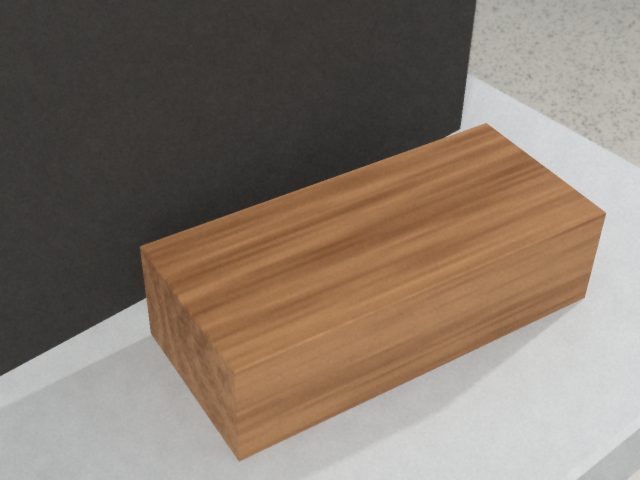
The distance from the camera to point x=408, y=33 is 33.6 centimetres.
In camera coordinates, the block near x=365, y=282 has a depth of 26.7 centimetres.
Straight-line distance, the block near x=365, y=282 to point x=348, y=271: 0.6 centimetres.
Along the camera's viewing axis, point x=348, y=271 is 27.1 centimetres out.
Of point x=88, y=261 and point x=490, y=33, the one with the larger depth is point x=490, y=33.
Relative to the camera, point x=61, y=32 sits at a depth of 24.3 centimetres.
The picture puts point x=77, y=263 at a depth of 28.5 centimetres.
